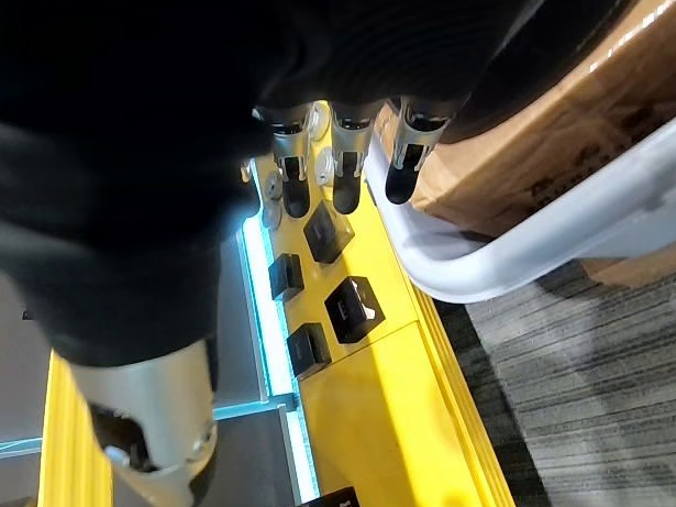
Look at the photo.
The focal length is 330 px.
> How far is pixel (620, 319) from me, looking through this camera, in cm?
48.9 centimeters.
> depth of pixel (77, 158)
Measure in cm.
4.5 centimeters.
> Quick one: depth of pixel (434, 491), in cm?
46.8 centimeters.
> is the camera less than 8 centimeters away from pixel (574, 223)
No.
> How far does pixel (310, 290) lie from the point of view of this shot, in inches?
30.4 inches.
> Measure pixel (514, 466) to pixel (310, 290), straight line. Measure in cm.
50.7 centimeters.
